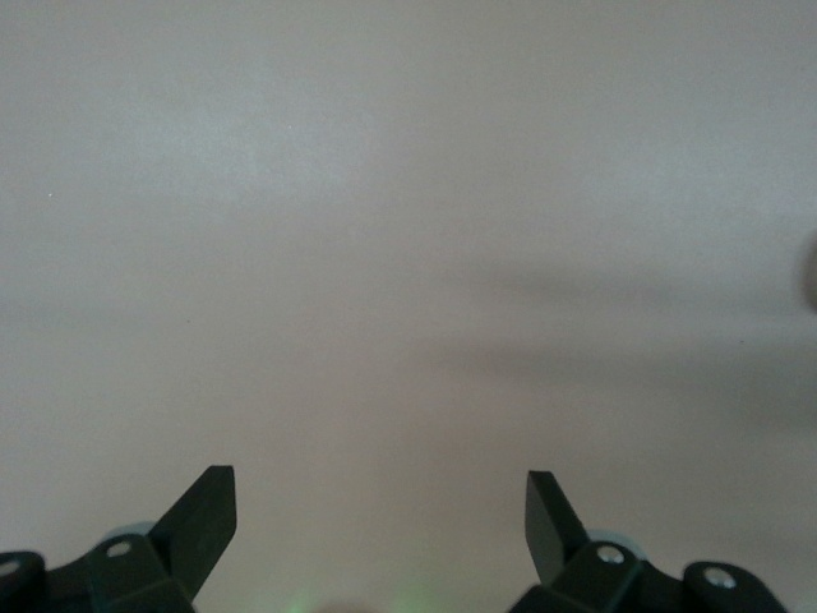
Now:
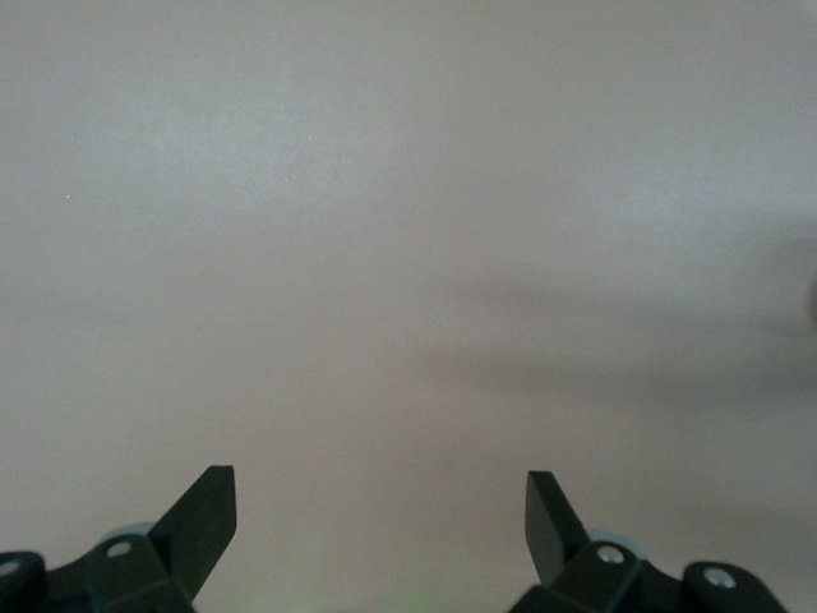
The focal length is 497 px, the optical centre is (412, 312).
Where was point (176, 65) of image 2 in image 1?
[152, 59]
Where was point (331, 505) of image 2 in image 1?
[326, 496]
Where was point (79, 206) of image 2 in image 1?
[62, 204]
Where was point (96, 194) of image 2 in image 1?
[78, 192]
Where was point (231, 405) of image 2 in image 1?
[222, 399]
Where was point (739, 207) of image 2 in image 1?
[727, 182]
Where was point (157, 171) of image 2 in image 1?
[138, 167]
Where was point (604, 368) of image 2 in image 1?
[595, 350]
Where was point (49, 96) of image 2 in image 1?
[25, 94]
